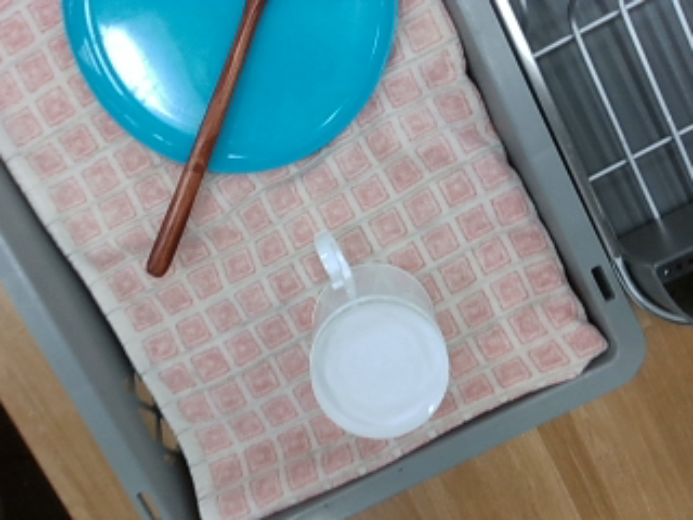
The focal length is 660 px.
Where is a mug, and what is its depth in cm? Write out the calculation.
Position in the image: (380, 358)
Edge pixels: (313, 334), (445, 342)
Span in the image = sqrt((445 - 313)^2 + (342 - 334)^2) = 132 px
Actual span ≈ 6.2 cm
Distance from the camera = focal length * actual span / span in the image = 660 * 6.2 / 132 = 31.0 cm
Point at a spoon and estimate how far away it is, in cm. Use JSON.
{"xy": [208, 135], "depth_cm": 35.6}
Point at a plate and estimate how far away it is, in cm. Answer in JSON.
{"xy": [276, 87], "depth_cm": 36.4}
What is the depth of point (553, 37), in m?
0.421
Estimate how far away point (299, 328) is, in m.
0.390
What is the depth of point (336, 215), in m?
0.378
